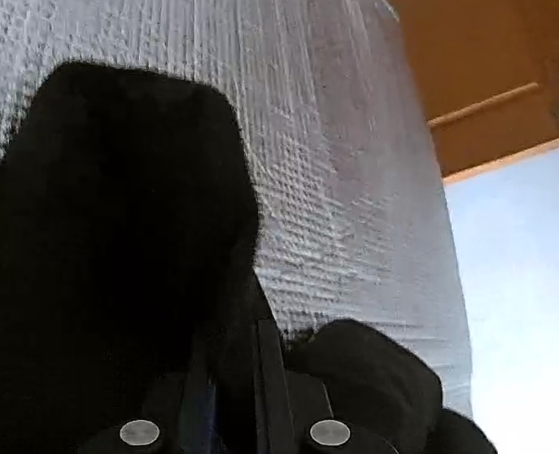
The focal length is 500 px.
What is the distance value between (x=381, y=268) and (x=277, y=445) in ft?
0.783

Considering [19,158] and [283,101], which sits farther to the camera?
[283,101]

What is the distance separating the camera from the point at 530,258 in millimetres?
1081

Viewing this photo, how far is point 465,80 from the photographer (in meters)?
1.053

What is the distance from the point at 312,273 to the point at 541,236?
101.7 cm

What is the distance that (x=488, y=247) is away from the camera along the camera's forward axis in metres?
1.160

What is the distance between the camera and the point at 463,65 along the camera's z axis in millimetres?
1066

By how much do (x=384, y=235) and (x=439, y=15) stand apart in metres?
1.035

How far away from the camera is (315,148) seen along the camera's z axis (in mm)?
294

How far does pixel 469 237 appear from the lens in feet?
3.943

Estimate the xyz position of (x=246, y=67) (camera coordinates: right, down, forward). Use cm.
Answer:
(-1.7, -8.4, 25.8)

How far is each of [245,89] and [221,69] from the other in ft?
0.056

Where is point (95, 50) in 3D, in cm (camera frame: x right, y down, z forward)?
(-7.1, -6.9, 17.9)

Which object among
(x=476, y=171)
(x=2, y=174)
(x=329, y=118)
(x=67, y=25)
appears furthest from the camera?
(x=476, y=171)

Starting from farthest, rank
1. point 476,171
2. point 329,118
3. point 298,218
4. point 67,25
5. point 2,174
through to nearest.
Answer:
point 476,171 > point 329,118 > point 298,218 > point 67,25 > point 2,174

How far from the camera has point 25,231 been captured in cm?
12.9

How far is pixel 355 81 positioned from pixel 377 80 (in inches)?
1.90

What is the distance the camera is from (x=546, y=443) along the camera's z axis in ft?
3.129

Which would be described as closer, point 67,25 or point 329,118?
point 67,25

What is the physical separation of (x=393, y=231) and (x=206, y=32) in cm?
18.4

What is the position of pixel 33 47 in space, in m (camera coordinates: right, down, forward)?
(-0.087, -0.064, 0.157)

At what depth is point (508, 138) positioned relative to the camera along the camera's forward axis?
945mm

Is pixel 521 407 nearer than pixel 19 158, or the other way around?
pixel 19 158
